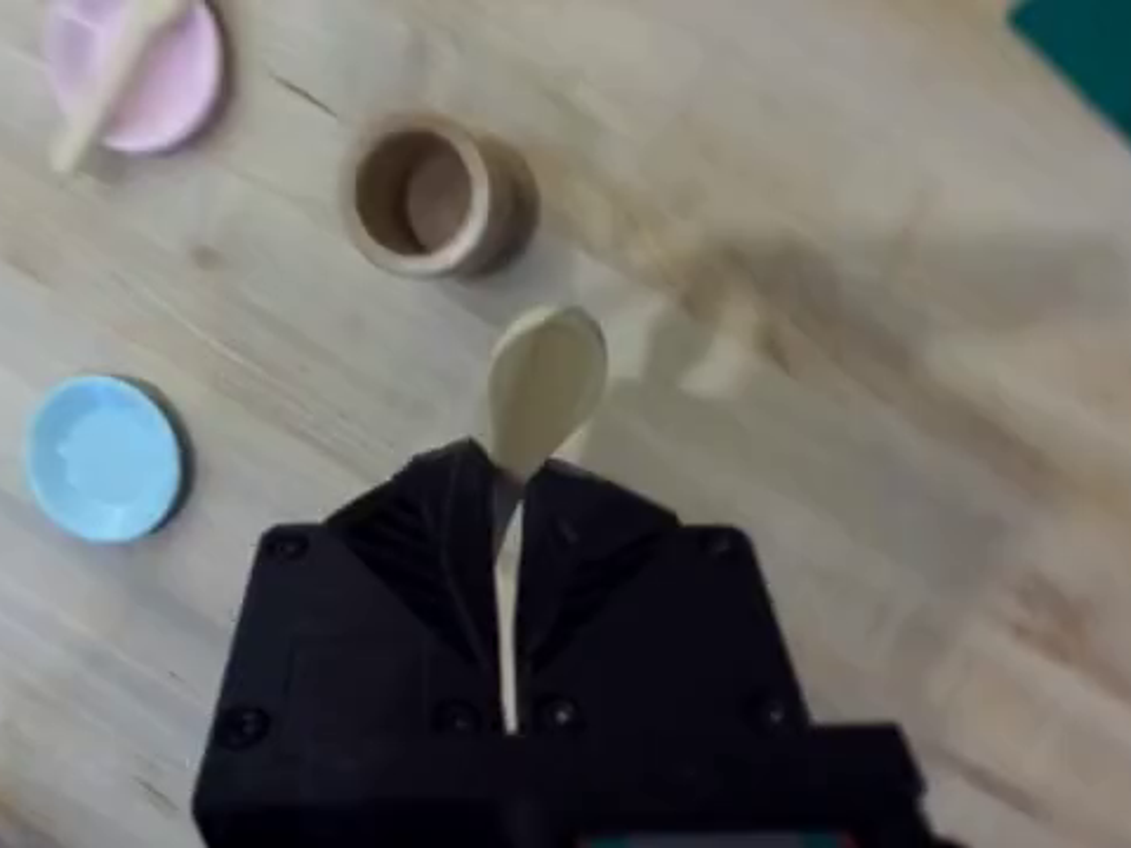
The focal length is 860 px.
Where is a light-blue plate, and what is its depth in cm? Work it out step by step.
Pixel: (102, 444)
Edges: (93, 541), (116, 380)
Size in the image = sqrt((116 - 93)**2 + (541 - 380)**2) = 163 px
Actual size ~ 7.8 cm
Distance = focal length * actual size / size in the image = 860 * 7.8 / 163 = 41.2 cm
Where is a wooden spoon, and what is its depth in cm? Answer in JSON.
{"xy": [123, 60], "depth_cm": 37.5}
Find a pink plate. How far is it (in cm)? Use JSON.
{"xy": [166, 109], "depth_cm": 37.2}
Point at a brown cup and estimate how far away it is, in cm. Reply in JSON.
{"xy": [437, 180], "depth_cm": 35.2}
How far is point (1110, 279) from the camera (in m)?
0.327
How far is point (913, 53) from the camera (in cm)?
32.7
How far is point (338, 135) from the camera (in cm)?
36.9
